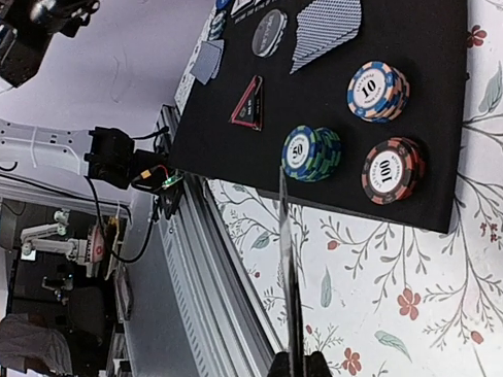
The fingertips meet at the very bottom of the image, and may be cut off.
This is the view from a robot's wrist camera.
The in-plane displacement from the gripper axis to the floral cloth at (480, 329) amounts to 96 mm right and 47 mm down.
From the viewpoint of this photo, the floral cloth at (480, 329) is 156 mm away.
